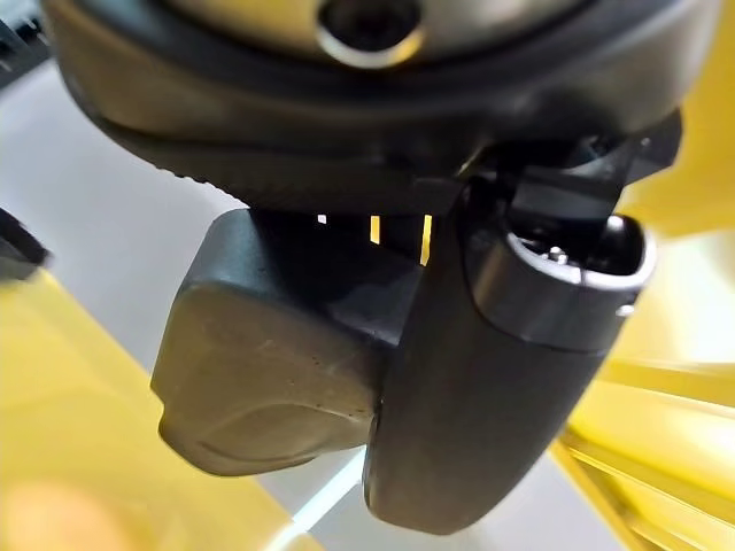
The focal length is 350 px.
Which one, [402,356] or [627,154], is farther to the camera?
[402,356]

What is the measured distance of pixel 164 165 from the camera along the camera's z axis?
6.5cm

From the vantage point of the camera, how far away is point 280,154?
0.198 feet

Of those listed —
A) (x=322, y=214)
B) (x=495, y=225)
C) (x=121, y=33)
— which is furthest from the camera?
(x=322, y=214)

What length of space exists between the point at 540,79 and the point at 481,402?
64mm

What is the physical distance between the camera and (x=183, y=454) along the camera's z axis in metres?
0.133

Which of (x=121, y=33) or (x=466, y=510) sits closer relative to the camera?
(x=121, y=33)

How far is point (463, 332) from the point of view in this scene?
0.246 ft

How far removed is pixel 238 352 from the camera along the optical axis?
0.337ft

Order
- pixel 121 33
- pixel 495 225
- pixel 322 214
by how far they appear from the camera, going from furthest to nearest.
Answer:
pixel 322 214 → pixel 495 225 → pixel 121 33

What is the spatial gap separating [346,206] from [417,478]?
0.077 metres

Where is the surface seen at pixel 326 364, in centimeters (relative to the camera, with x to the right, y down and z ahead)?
(-1.7, 2.2, 10.1)

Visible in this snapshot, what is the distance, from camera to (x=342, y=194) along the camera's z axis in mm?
72

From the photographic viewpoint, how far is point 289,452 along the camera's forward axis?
12.6 centimetres

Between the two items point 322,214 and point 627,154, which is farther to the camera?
point 322,214

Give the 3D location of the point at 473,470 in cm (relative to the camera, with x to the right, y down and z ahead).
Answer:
(2.4, 4.8, 9.3)

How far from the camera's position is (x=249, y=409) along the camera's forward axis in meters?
0.117

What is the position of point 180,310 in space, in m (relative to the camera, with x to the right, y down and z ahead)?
(-0.058, 0.006, 0.098)

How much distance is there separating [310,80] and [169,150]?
0.098ft

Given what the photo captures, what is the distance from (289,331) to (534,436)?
0.068 metres

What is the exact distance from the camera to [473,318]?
73mm

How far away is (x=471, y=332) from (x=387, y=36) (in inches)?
2.14

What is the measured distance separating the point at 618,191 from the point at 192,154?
77mm
